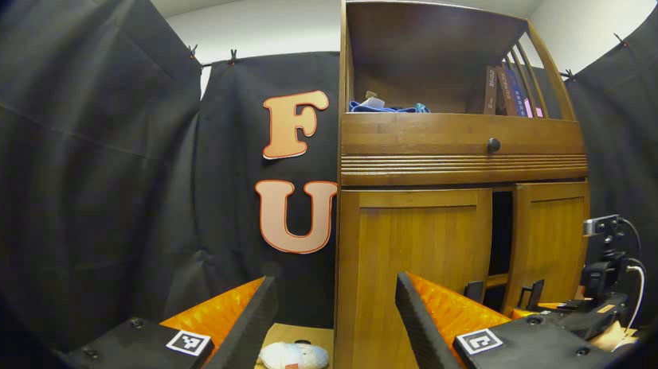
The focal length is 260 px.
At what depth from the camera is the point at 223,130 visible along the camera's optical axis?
1001 millimetres

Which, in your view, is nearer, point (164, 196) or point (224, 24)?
point (164, 196)

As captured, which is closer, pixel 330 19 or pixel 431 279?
pixel 431 279

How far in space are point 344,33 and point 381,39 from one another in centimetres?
26.2

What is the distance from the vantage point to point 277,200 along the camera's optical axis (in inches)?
36.33

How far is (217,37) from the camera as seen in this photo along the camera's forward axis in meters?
1.87

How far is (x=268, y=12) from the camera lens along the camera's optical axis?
71.61 inches

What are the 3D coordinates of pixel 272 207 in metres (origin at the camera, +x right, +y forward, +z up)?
(-0.211, 0.925, -0.098)

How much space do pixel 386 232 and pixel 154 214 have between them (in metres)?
0.77

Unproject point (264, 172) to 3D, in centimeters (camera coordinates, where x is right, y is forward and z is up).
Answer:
(-24.9, 95.3, 4.8)

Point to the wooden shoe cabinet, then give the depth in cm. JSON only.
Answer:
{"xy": [456, 150], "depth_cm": 40.1}

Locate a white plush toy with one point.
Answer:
[295, 356]

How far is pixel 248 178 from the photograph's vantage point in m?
0.97

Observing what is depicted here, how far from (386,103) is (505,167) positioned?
0.55 meters

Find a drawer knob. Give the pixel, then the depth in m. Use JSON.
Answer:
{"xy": [495, 145], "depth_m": 0.376}

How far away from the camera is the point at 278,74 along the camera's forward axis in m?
1.04

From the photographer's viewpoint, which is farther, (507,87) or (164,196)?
(164,196)

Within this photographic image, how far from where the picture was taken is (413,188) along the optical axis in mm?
415

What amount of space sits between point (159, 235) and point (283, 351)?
23.55 inches

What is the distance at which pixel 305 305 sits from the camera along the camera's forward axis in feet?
3.02
